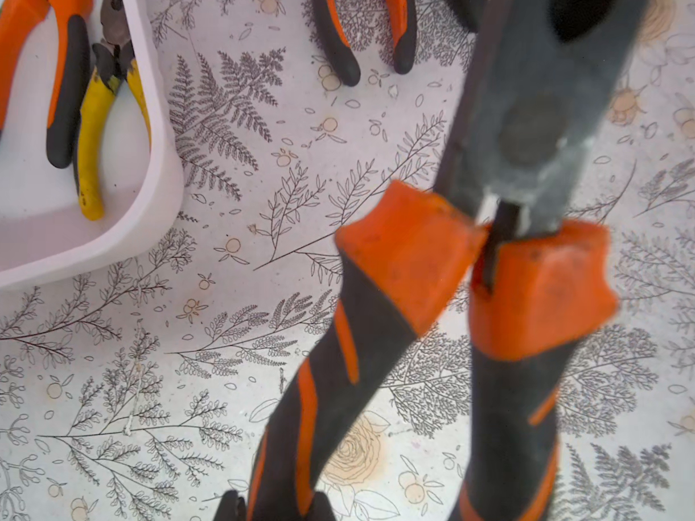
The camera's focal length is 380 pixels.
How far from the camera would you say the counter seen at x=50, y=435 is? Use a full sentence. The distance between the lens and the counter seen at x=50, y=435 is 18.8cm.
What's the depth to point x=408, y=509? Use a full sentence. The camera is separated from point x=408, y=509 by 20.6cm.
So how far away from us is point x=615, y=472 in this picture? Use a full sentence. Seen from the camera, point x=615, y=472 lies at a depth of 21.9cm.
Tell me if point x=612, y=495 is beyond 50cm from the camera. No.
